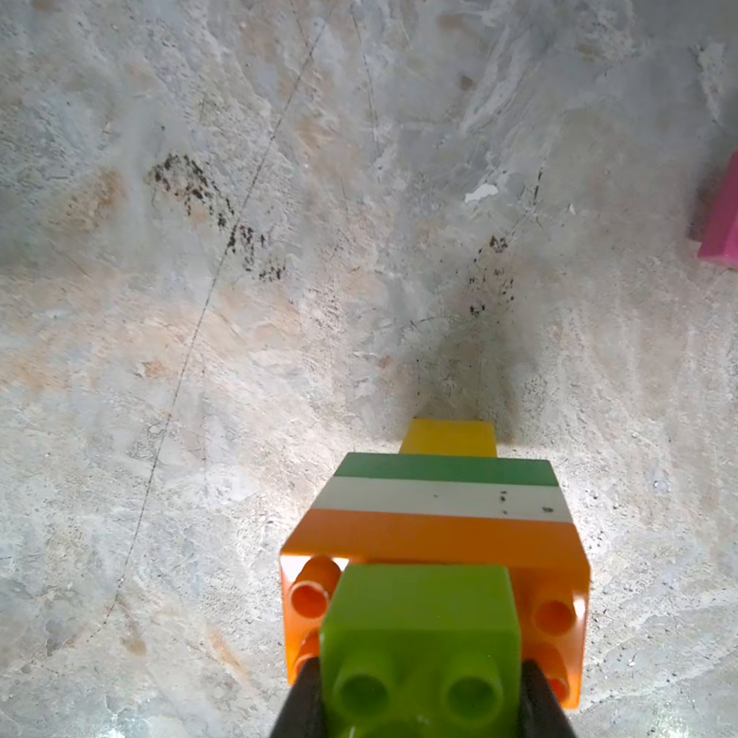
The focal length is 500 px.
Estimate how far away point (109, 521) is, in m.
0.207
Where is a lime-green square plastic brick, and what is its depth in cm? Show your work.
Position in the image: (418, 657)
Opposite edges: (323, 691), (519, 693)
Size in pixels = √((519 − 323)² + (693 − 691)²) = 196 px
Physical size ≈ 3.0 cm
Distance = focal length × physical size / size in pixels = 500 × 3.0 / 196 = 7.7 cm
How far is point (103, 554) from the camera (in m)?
0.211
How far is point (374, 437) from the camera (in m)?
0.195
